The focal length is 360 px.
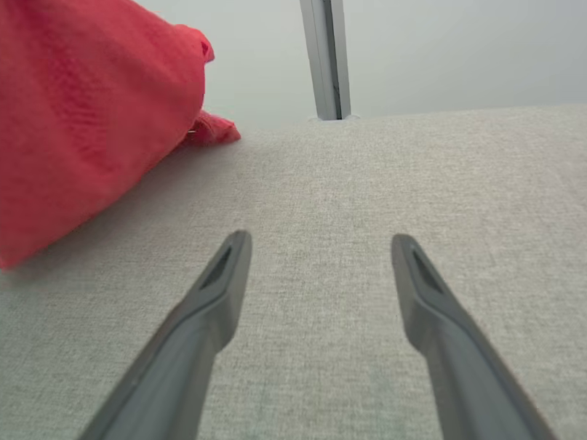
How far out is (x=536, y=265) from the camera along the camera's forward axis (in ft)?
0.550

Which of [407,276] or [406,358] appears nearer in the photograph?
[407,276]

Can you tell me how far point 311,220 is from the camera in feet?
0.743

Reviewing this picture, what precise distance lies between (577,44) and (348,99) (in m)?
0.363

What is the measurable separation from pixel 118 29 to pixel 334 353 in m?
0.208

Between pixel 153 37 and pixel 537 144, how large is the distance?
0.922ft

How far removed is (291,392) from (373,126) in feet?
0.868

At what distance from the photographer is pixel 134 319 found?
190 mm

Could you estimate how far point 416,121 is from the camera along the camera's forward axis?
0.335 m

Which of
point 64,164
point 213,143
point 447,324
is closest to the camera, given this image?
point 447,324

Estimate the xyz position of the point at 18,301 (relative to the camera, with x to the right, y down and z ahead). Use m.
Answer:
(-0.161, 0.048, 0.219)

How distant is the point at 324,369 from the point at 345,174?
15.5cm

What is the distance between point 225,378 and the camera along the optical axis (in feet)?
0.508

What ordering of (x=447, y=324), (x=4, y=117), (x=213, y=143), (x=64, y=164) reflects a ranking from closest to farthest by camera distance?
1. (x=447, y=324)
2. (x=4, y=117)
3. (x=64, y=164)
4. (x=213, y=143)

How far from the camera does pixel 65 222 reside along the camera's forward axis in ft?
0.742

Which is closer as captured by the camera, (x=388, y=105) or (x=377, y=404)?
(x=377, y=404)

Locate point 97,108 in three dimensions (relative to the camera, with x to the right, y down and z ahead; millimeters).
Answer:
(-112, -64, 214)

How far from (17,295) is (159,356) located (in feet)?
0.684

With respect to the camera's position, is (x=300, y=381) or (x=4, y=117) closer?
(x=300, y=381)

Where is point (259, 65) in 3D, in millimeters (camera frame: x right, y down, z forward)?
(-59, -270, 634)

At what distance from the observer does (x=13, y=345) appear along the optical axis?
193 millimetres

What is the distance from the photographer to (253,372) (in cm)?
15.4

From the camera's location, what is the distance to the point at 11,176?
0.196 m
